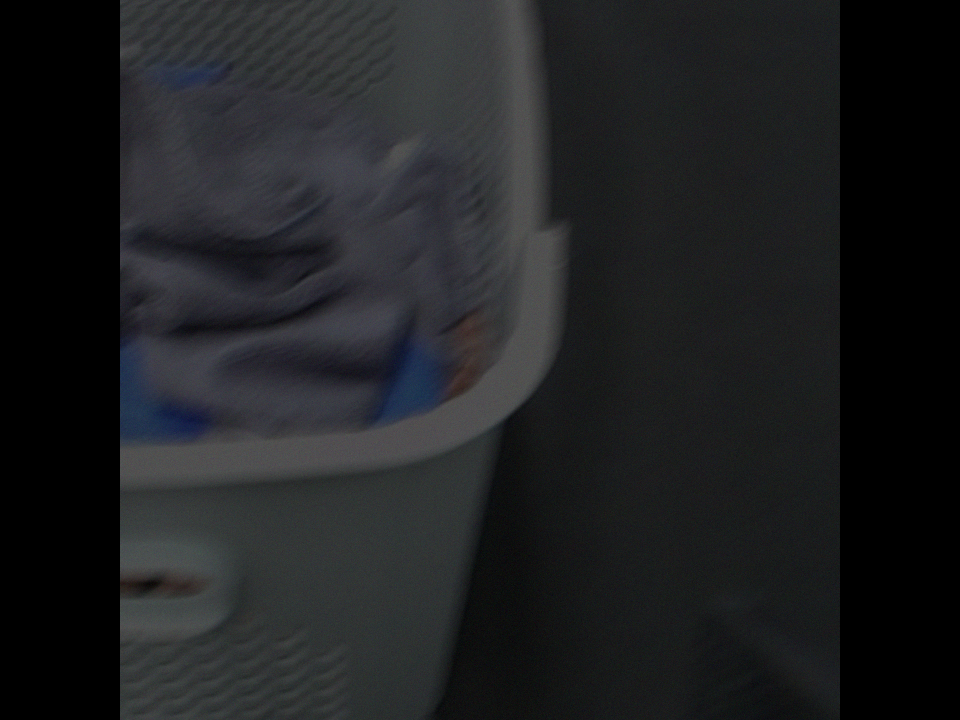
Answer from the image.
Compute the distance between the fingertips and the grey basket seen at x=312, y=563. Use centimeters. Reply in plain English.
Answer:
About 13.4 centimeters from the grey basket seen at x=312, y=563.
